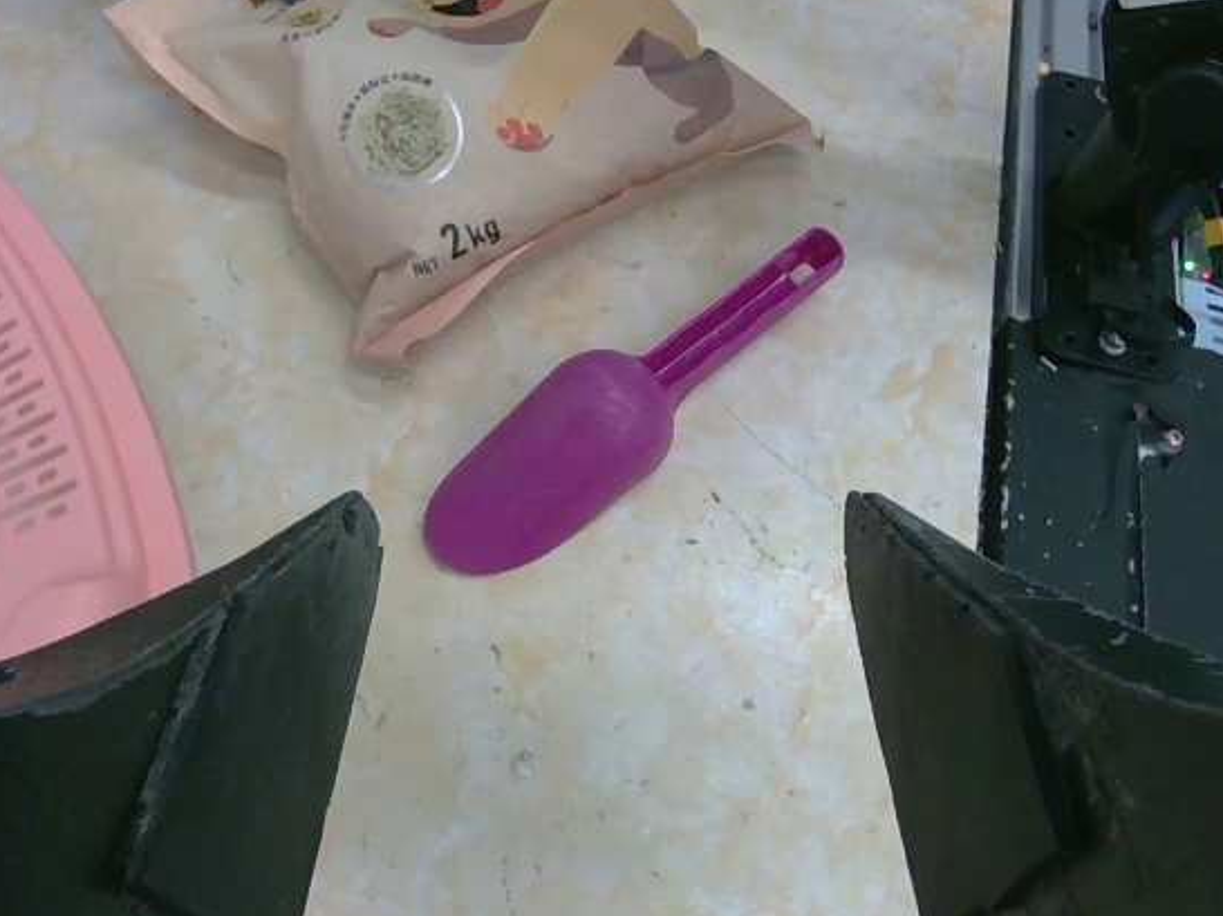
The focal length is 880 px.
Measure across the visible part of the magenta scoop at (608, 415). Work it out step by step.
Physical span: about 19.0 cm
Opposite edges: (452, 567), (759, 269)
Span in the image = sqrt((759 - 452)^2 + (567 - 269)^2) = 428 px
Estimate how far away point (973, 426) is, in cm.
40.7
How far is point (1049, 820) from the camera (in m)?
0.078
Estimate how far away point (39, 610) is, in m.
0.239
